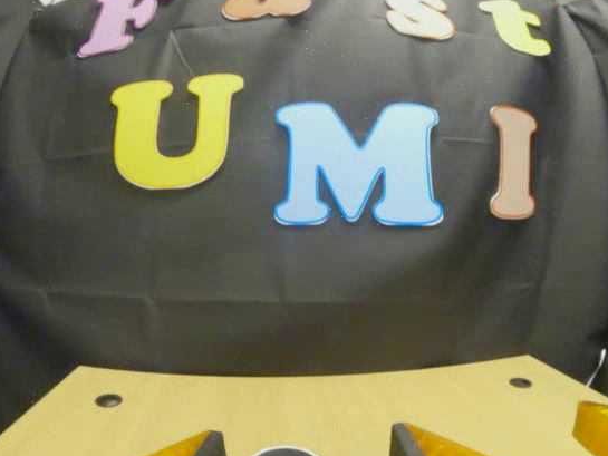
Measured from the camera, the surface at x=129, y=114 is 0.721 meters away.
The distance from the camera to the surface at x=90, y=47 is 0.694 meters.
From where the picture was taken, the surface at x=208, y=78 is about 0.722 meters away.
